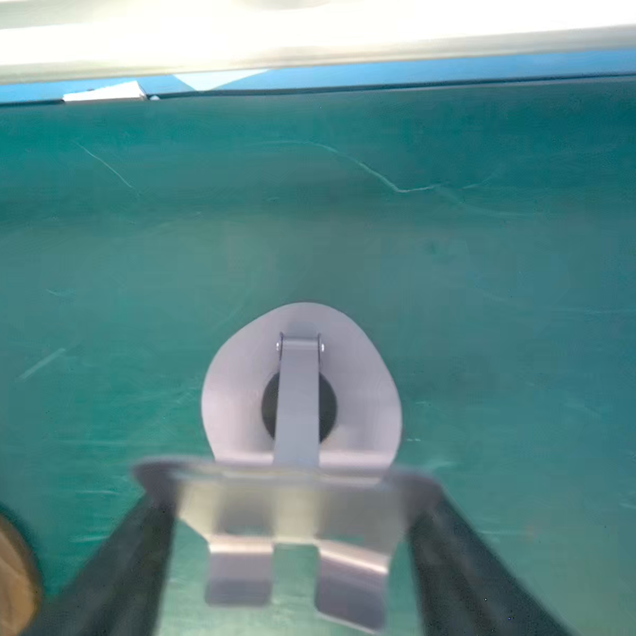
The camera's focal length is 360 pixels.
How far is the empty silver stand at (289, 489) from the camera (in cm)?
14.1
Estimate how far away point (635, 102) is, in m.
0.18
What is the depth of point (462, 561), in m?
0.07
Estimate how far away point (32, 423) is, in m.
0.17
